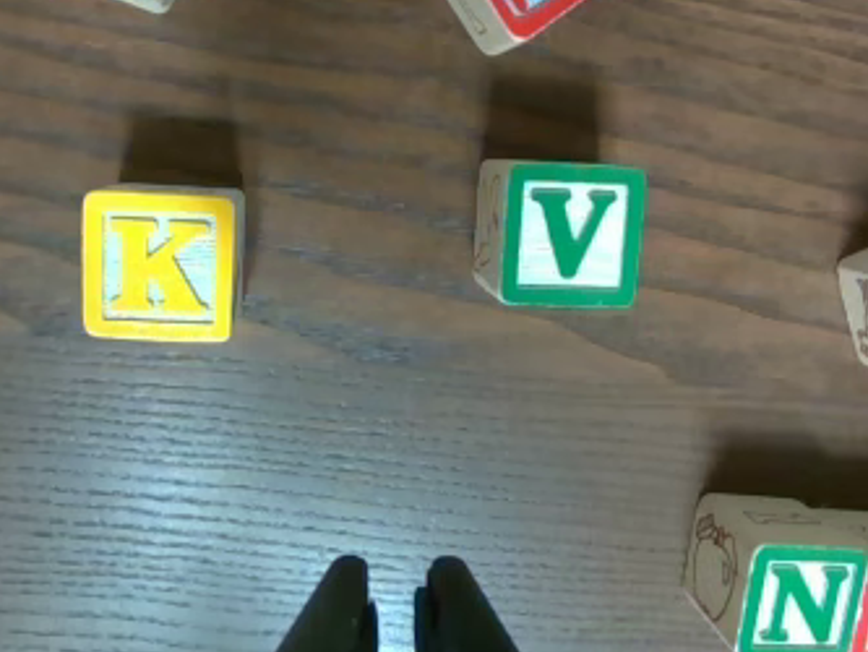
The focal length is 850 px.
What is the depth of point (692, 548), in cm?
22.9
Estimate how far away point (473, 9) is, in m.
0.184
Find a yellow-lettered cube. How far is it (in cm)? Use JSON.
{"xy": [160, 230], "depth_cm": 17.1}
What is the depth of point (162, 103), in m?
0.196
